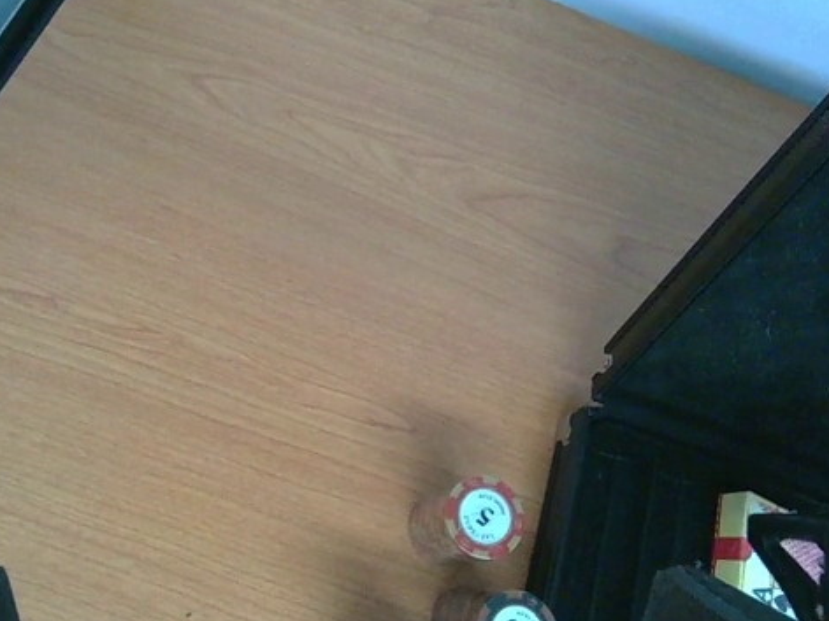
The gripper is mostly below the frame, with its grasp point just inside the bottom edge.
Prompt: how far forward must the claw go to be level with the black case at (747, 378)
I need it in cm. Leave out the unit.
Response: 25.6

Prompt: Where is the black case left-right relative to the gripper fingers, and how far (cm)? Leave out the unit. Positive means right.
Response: 22.3

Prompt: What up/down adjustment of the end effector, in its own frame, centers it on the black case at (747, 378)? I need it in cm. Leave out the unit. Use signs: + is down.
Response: 8.9

